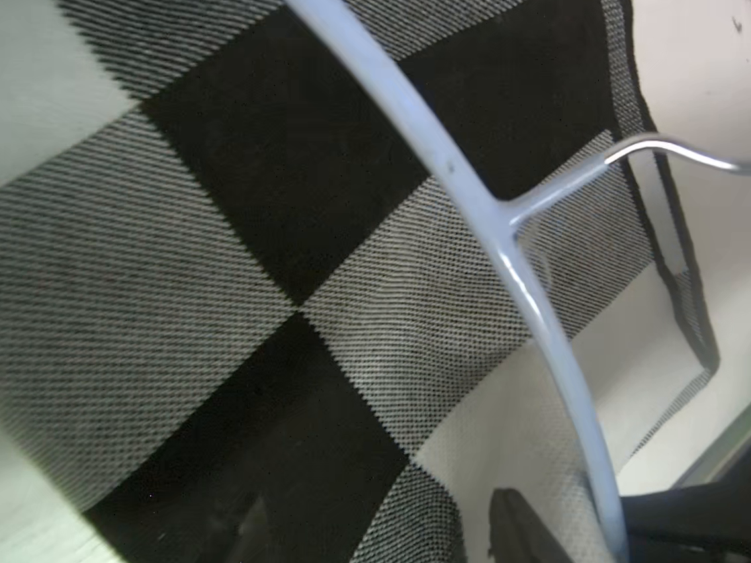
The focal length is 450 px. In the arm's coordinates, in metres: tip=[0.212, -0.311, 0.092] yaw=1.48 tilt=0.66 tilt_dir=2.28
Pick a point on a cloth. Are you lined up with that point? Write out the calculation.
Cloth: pixel (222, 309)
Going straight down, the gripper lands at: (289, 409)
Offset right in the image ≈ -0.022 m
Offset up in the image ≈ 0.034 m
Image right, in the arm's axes = (cos(yaw), sin(yaw)) = (cos(1.48), sin(1.48)) = (0.091, 0.996)
Image up, in the arm's axes = (-sin(yaw), cos(yaw)) = (-0.996, 0.091)
Move = offset right × image right + offset up × image up = -0.022 × (0.091, 0.996) + 0.034 × (-0.996, 0.091) = (-0.036, -0.019) m
Goal = tip + move = (0.212, -0.311) + (-0.036, -0.019) = (0.176, -0.330) m
Length of the move = √((-0.036)² + (-0.019)²) = 0.041 m
Lined up (within 0.02 m)? 0.041 ≥ 0.02, so no
